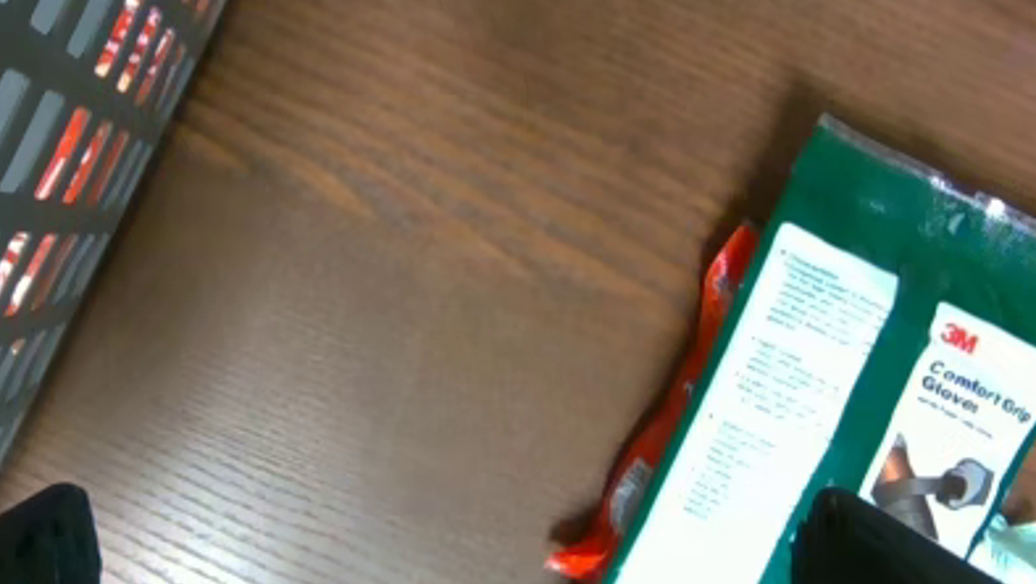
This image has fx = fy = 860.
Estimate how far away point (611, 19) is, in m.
0.38
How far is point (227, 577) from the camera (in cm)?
35.9
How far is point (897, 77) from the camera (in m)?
0.39
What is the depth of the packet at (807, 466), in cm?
34.3
